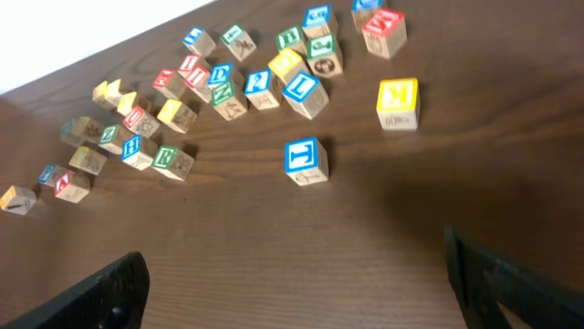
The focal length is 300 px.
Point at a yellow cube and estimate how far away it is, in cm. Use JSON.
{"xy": [398, 99], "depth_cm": 23.8}
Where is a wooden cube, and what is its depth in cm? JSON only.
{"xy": [305, 158], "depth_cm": 25.2}
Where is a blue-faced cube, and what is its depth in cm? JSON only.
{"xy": [305, 94], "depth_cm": 28.3}
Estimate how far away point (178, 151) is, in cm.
33.4
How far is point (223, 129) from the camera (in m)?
0.358
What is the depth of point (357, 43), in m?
0.326
